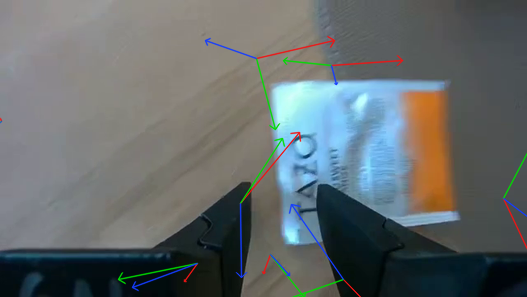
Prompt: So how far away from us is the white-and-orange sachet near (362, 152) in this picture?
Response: 4.5 inches

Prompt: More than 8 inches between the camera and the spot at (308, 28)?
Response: No

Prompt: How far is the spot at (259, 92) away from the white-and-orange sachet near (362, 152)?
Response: 2.0 inches

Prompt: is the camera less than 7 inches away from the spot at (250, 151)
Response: Yes

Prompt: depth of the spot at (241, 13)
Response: 4.3 inches

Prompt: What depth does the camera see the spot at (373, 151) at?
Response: 4.5 inches

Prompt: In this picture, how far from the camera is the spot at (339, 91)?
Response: 4.6 inches

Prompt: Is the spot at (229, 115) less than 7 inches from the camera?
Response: Yes

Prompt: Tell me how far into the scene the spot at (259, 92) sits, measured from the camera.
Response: 4.4 inches

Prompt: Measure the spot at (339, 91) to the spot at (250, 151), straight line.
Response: 1.8 inches

